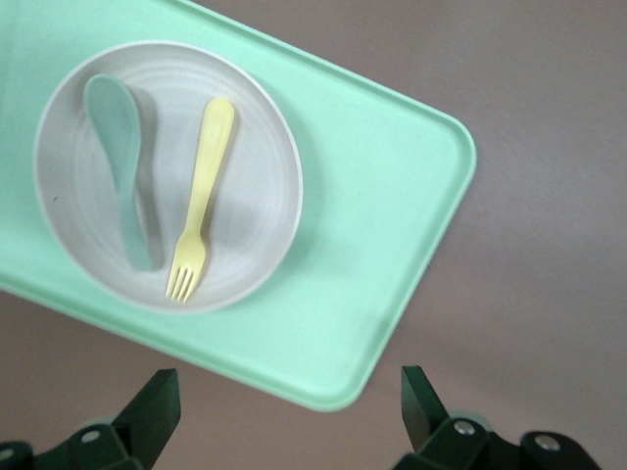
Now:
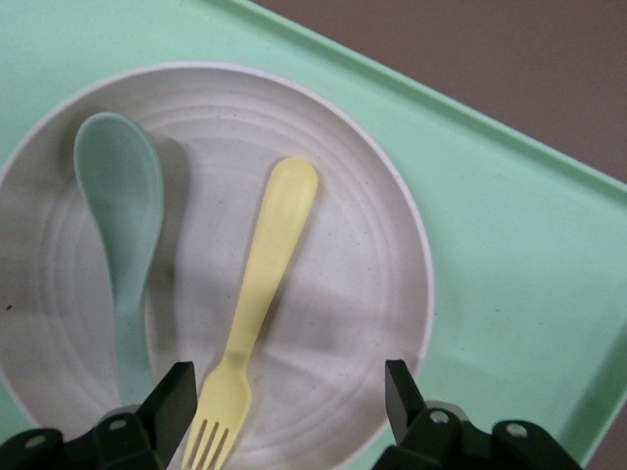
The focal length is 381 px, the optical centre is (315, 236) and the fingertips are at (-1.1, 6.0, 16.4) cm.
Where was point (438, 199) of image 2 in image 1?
[314, 121]
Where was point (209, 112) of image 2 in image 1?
[164, 71]
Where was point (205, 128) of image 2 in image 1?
[163, 81]
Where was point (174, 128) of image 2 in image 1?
[144, 82]
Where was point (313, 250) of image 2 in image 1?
[237, 157]
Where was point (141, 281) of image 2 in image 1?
[131, 179]
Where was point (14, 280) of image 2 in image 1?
[56, 181]
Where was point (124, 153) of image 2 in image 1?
[114, 99]
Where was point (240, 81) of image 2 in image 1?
[180, 51]
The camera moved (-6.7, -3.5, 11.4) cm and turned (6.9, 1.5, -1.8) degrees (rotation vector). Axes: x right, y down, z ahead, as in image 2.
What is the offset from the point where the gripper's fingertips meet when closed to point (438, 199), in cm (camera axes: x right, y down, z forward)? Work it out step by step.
Same point in image 1: (314, 121)
Lens distortion: small
Without the rotation = (314, 121) rotated by (-6.9, -1.5, 1.8) degrees = (307, 169)
Parallax in x = 307 - 438 = -131 px
Pixels from centre = 307 - 315 = -8 px
Depth = (focal length * move right - pixels from centre * move ahead) / parallax = (381 * (-6.7) - (-8) * 11.4) / (-131) = (-2552.7 - (-91.2)) / (-131) = -2461.5 / (-131) = 18.8 cm
Right of the camera = (x - centre x) * depth / focal length = (438 - 315) * 18.8 / 381 = 6.1 cm
Down from the camera = (y - centre y) * depth / focal length = (199 - 236) * 18.8 / 381 = -1.8 cm
From the fingertips = (right, down, depth) - fingertips = (6.1, -1.8, 18.8) - (-1.1, 6.0, 16.4) = (7.2, -7.8, 2.4) cm
Would the fingertips close on that exact spot? no
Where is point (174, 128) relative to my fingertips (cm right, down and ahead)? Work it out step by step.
Same point in image 1: (144, 82)
Lens distortion: small, but the parallax is too slight for a reliable depth
Depth ~ 17.3 cm
Right of the camera = (x - centre x) * depth / focal length = (174 - 315) * 17.3 / 381 = -6.4 cm
Down from the camera = (y - centre y) * depth / focal length = (128 - 236) * 17.3 / 381 = -4.9 cm
From the fingertips = (right, down, depth) - fingertips = (-6.4, -4.9, 17.3) - (-1.1, 6.0, 16.4) = (-5.3, -10.9, 0.9) cm
Would the fingertips close on that exact spot? no
